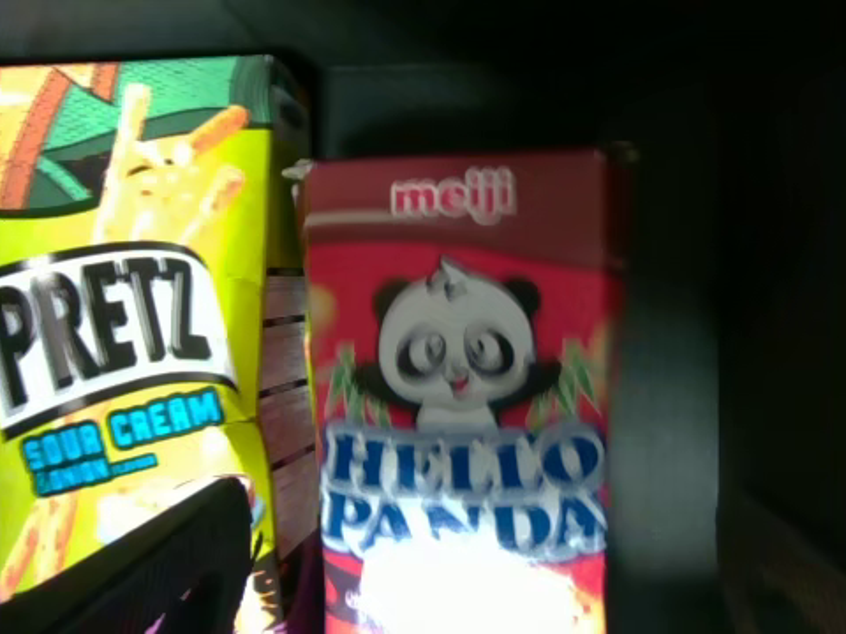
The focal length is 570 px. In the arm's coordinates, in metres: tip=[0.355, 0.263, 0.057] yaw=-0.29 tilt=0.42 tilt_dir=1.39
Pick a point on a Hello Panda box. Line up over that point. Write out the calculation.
Hello Panda box: pixel (464, 261)
Where the gripper would land: (479, 493)
Error right in the picture ≈ -0.003 m
Error up in the picture ≈ 0.045 m
Picture right, in the arm's axes = (cos(yaw), sin(yaw)) = (cos(-0.29), sin(-0.29)) = (0.958, -0.286)
Picture up, in the arm's axes = (-sin(yaw), cos(yaw)) = (0.286, 0.958)
Move = error right × picture right + error up × picture up = -0.003 × (0.958, -0.286) + 0.045 × (0.286, 0.958) = (0.010, 0.044) m
Target = tip + move = (0.355, 0.263) + (0.010, 0.044) = (0.365, 0.307) m
Distance to move = √(0.010² + 0.044²) = 0.045 m
Already lined up (within 0.02 m)? 0.045 ≥ 0.02, so no
